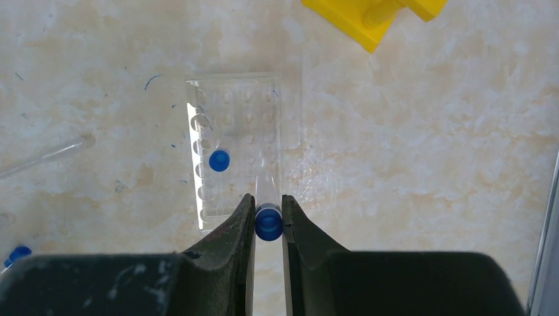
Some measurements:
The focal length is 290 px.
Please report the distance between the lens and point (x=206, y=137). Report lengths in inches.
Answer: About 10.2 inches from the camera.
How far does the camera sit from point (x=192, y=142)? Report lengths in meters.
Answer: 0.258 meters, roughly.
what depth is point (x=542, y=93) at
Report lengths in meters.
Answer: I'd say 0.292 meters.
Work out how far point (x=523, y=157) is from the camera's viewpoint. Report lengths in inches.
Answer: Looks like 11.9 inches.
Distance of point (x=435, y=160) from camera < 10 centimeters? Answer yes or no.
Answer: no
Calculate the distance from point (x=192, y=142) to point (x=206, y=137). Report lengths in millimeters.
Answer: Around 14 millimeters, point to point.
